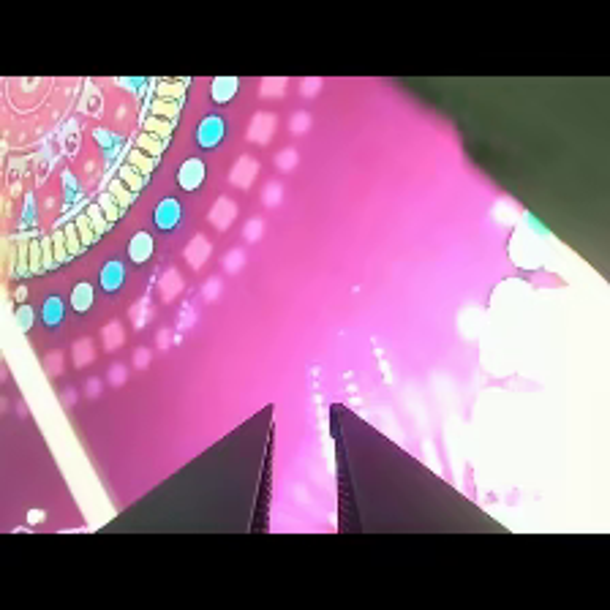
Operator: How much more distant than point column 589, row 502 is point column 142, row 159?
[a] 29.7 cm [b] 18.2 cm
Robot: [b] 18.2 cm
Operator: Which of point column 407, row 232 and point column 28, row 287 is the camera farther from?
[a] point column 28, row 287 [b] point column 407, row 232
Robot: [a] point column 28, row 287
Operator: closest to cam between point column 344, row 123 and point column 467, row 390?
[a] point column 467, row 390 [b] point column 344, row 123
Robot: [a] point column 467, row 390
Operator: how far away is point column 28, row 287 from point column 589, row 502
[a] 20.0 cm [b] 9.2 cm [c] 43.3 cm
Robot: [c] 43.3 cm
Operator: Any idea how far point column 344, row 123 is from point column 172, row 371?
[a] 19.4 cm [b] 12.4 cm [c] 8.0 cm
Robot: [a] 19.4 cm
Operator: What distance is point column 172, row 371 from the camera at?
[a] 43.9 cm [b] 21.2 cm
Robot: [a] 43.9 cm
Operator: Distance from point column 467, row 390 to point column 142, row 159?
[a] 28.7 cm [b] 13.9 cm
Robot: [a] 28.7 cm
